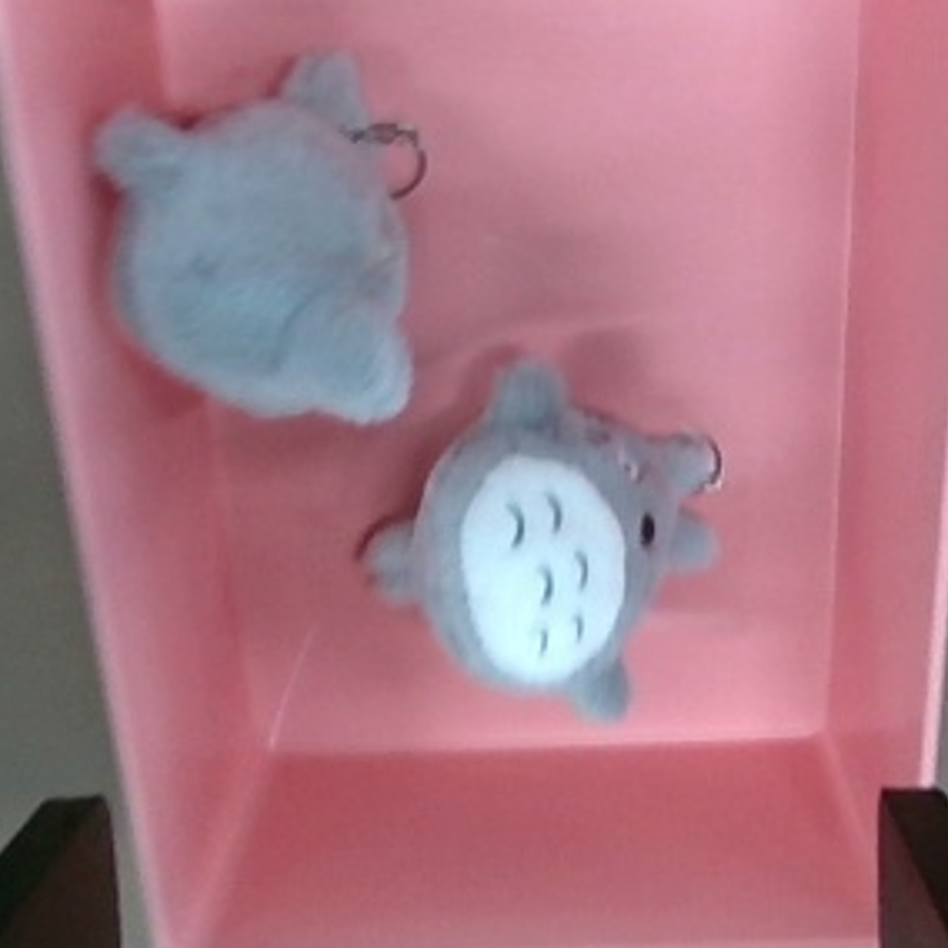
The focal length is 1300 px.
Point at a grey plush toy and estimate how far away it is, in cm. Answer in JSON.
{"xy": [542, 545], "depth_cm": 38.9}
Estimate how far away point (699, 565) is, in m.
0.449
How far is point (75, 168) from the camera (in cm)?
34.3
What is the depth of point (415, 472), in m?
0.454
